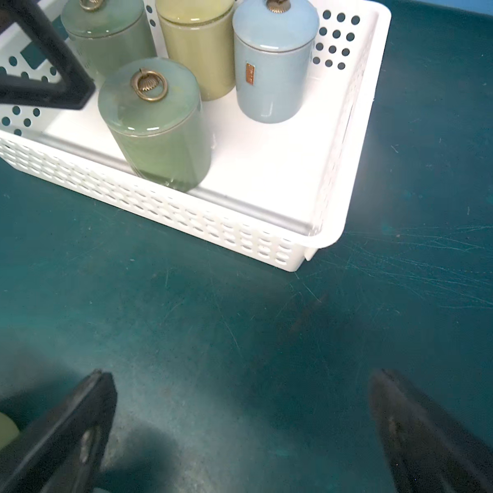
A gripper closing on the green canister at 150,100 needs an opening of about 0.07 metres.
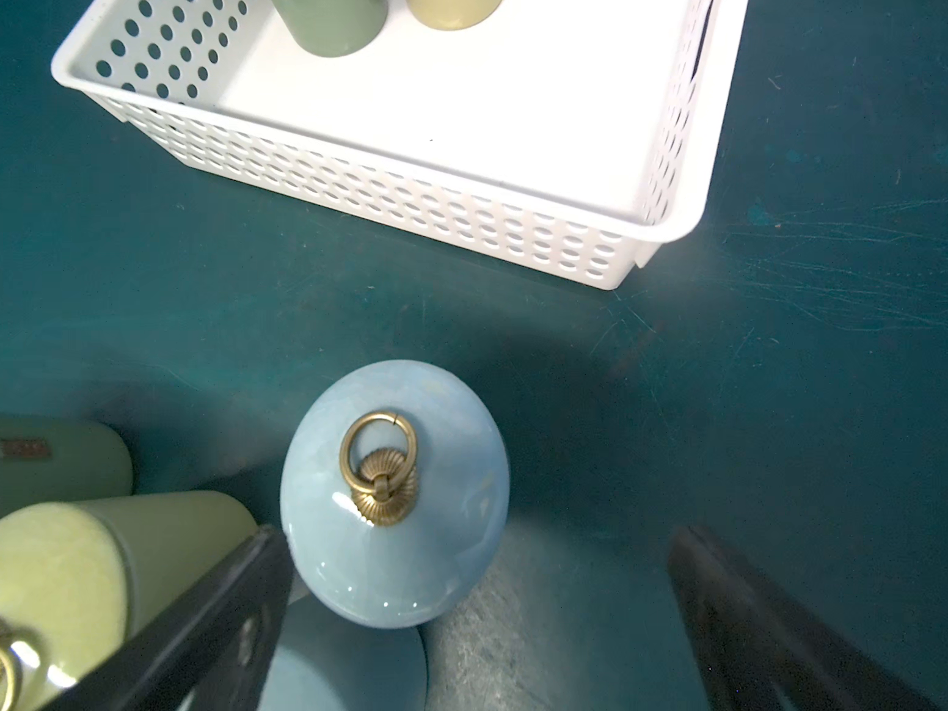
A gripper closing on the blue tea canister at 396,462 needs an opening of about 0.08 metres.
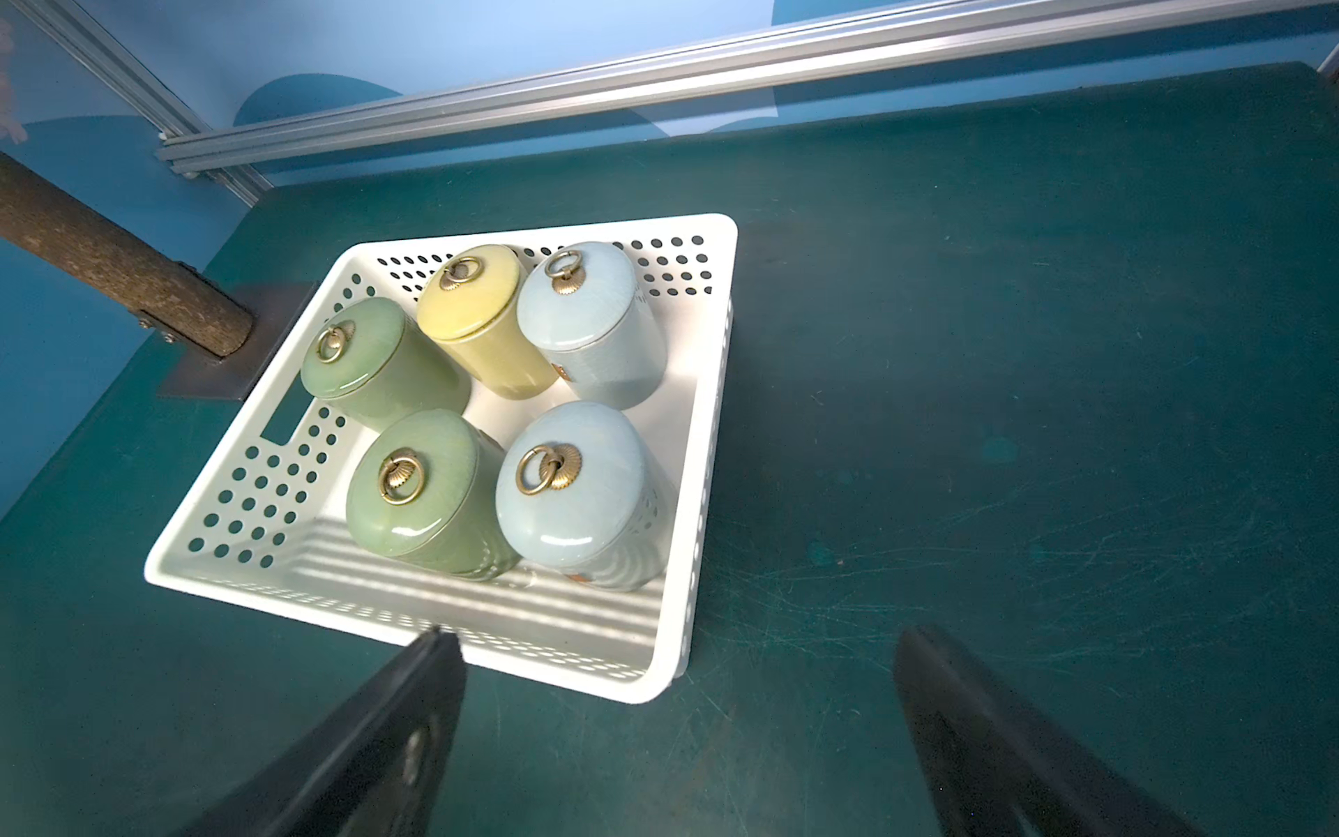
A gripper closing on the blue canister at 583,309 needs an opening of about 0.07 metres.
